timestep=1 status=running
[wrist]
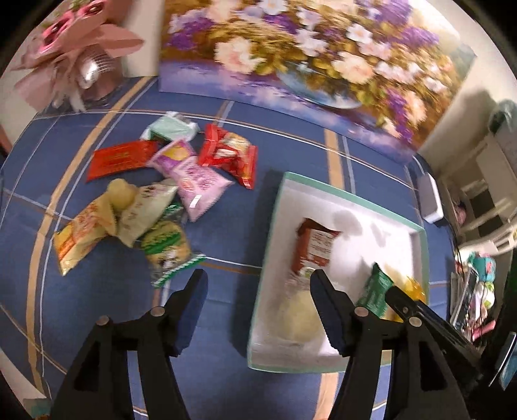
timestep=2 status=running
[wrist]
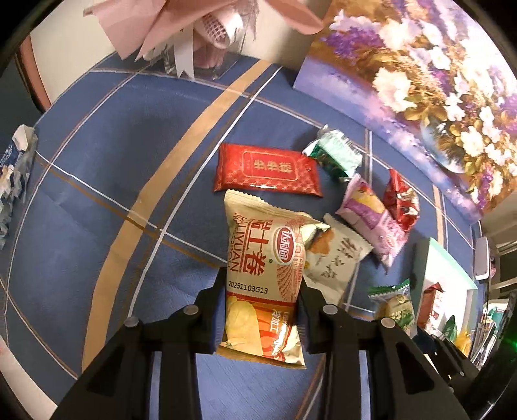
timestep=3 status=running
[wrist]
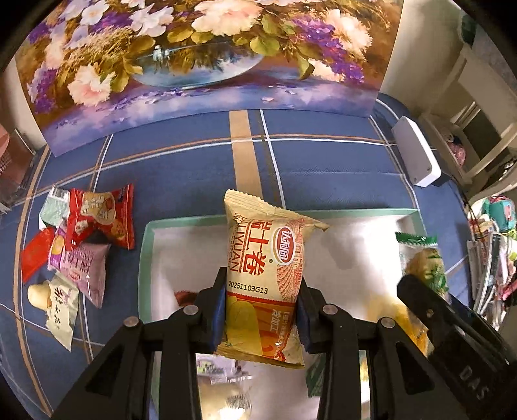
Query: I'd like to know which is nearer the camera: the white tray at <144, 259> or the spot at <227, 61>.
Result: The white tray at <144, 259>.
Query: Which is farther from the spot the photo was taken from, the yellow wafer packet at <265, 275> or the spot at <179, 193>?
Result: The spot at <179, 193>.
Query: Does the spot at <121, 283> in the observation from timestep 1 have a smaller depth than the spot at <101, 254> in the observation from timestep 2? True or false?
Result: False.
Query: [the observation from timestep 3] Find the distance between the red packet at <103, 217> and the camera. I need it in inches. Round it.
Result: 6 inches.
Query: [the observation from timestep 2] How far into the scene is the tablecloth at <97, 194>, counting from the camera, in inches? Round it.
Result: 7 inches.
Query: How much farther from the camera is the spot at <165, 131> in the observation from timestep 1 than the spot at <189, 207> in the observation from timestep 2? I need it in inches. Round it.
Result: 2 inches.
